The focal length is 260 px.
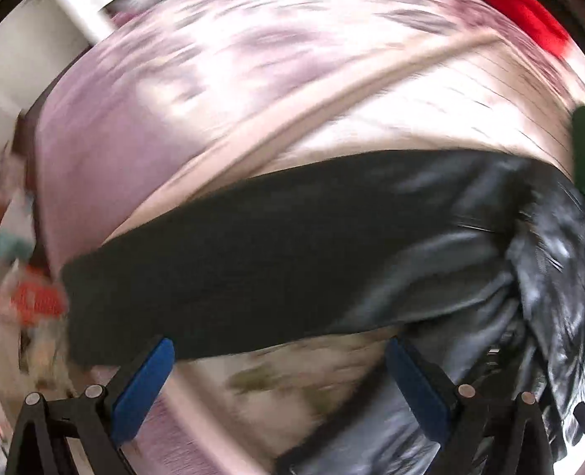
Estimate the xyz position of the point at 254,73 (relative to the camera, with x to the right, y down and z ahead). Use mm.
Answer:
(-38, -181, 238)

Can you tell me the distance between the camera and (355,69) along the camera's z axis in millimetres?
241

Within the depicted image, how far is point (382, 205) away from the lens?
18.7 centimetres

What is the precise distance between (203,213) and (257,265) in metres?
0.06

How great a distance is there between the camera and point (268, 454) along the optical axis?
0.498ft

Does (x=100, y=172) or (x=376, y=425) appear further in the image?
(x=100, y=172)

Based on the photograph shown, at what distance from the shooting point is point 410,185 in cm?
19.3

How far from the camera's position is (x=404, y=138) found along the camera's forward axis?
0.22 m

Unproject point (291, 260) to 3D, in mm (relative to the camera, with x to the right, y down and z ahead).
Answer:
(-1, 16, 174)

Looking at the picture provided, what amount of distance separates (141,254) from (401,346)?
190 millimetres

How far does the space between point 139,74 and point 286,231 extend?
31.8 centimetres

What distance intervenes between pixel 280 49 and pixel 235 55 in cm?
5.5

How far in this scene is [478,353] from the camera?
15.6 cm

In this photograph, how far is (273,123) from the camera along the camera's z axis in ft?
0.71

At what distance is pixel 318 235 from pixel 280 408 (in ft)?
0.43

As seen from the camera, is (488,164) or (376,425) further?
(488,164)

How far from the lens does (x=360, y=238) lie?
0.18 meters

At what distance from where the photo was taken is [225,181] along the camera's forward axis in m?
0.21

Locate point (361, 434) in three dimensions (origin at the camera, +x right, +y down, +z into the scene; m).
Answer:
(0.051, 0.137, 0.137)

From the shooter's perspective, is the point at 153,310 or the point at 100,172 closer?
the point at 153,310

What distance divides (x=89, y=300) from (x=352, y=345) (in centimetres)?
22.6
